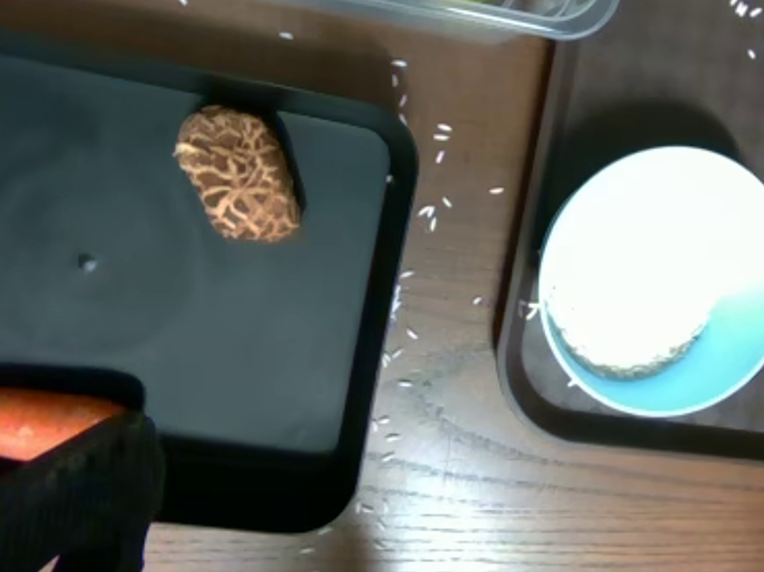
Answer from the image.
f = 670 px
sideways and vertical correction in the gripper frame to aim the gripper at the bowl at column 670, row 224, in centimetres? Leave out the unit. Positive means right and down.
(+9, +8)

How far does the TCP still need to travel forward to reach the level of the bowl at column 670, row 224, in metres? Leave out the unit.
0.21

